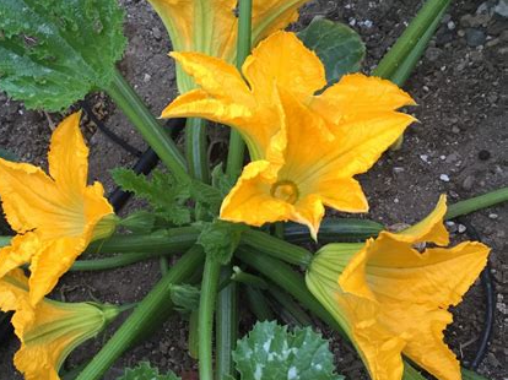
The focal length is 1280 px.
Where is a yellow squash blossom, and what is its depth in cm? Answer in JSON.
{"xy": [295, 129], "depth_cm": 87.2}
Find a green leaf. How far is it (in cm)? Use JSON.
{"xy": [34, 22], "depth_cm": 102.7}
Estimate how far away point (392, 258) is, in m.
0.907
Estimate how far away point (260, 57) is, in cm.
87.9
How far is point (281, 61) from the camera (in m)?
0.883
